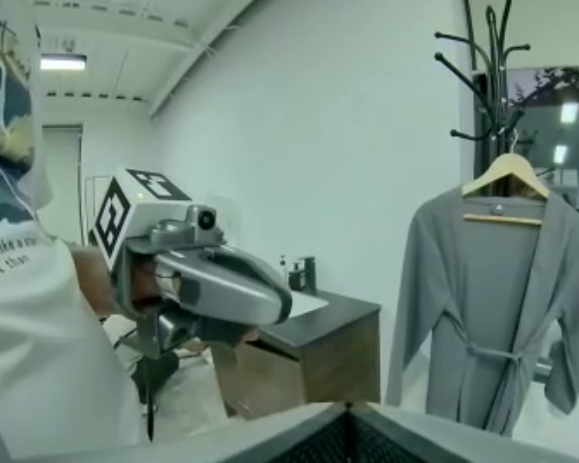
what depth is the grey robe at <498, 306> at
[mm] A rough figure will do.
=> 456 mm
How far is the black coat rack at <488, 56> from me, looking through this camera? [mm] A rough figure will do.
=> 508 mm
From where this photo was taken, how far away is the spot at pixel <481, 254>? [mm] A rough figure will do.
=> 480 mm
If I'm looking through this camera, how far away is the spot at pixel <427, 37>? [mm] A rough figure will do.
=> 804 mm
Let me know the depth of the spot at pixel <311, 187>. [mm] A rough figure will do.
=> 1236 mm
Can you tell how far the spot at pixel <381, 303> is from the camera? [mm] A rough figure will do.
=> 968 mm
